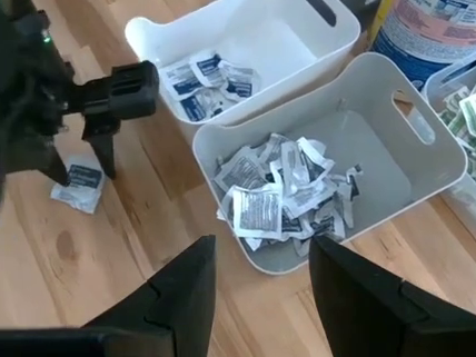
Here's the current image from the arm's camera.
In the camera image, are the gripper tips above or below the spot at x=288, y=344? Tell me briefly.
The gripper tips appear above the spot at x=288, y=344 in the camera image.
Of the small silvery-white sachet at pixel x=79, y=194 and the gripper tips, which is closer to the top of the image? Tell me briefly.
The small silvery-white sachet at pixel x=79, y=194 is nearer the top of the image than the gripper tips.
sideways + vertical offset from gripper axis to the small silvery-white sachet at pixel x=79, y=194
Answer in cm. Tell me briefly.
Move the gripper 16.6 centimetres left and 7.9 centimetres down.
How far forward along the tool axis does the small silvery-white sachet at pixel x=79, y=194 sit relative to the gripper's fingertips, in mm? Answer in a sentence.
The forward distance from the fingertips along the approach axis to the small silvery-white sachet at pixel x=79, y=194 is 242 millimetres.
